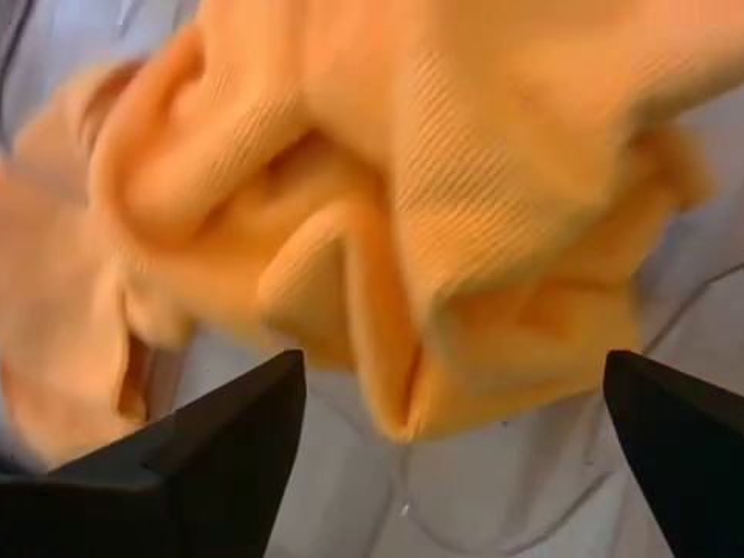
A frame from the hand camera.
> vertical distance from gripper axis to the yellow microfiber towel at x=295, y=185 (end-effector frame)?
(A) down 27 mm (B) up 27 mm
B
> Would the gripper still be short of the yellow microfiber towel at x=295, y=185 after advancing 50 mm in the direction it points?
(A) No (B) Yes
B
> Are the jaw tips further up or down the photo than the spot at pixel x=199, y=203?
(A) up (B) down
B
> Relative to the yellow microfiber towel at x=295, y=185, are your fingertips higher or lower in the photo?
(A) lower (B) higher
A
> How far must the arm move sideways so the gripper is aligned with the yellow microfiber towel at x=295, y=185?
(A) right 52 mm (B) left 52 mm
B
